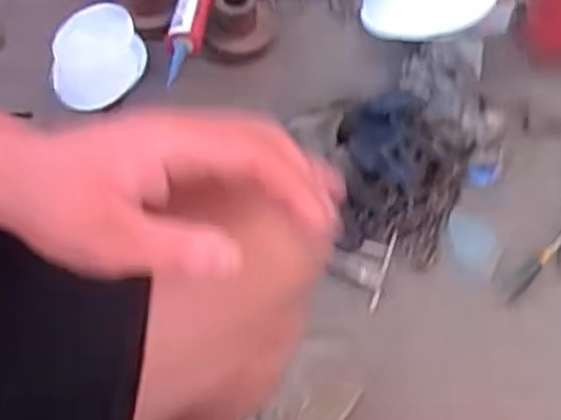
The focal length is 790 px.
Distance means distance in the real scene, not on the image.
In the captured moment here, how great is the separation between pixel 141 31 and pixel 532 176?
2.162 ft

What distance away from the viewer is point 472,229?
1122 mm

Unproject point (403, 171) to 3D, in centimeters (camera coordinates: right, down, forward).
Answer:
(17.2, -5.4, 109.2)

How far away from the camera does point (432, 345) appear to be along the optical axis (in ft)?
3.503

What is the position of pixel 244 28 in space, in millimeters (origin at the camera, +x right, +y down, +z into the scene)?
(-57, -293, 1266)

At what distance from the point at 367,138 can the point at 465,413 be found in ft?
1.304

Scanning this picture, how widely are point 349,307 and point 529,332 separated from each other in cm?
24.5

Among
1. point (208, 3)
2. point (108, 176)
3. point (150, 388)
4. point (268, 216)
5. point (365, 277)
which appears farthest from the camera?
point (208, 3)

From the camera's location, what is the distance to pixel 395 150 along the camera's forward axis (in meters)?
1.104

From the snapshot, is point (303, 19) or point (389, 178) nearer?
point (389, 178)

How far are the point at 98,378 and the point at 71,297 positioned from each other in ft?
0.206

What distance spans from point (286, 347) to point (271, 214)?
183mm

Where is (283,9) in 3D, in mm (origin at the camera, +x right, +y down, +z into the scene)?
(5, -339, 1321)

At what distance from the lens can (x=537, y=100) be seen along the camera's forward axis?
1.202 metres

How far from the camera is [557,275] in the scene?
1086mm

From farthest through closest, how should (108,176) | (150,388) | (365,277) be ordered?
(365,277), (150,388), (108,176)

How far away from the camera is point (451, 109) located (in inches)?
45.05

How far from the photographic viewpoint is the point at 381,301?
1091 millimetres

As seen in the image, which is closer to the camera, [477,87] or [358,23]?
[477,87]

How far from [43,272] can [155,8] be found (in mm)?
802

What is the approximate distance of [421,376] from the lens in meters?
1.049

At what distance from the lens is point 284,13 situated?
1326 mm

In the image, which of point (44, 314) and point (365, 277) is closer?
point (44, 314)
